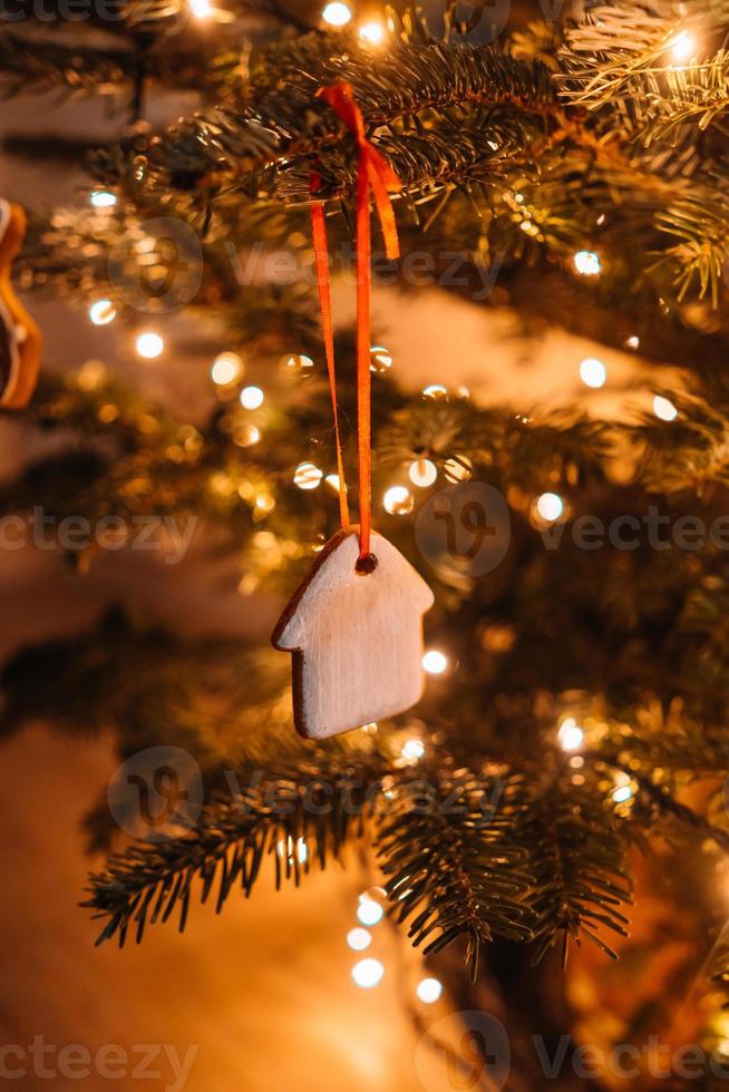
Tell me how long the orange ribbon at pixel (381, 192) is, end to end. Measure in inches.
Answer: 5.1 in
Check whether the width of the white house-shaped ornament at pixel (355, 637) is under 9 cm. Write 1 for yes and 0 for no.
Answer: 1
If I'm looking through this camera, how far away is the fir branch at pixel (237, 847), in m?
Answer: 0.380 m
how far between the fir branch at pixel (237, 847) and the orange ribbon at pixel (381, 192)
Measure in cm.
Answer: 20.8 cm
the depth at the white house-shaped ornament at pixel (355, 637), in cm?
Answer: 35.2 cm
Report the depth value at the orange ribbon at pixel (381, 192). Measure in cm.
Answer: 31.0 cm
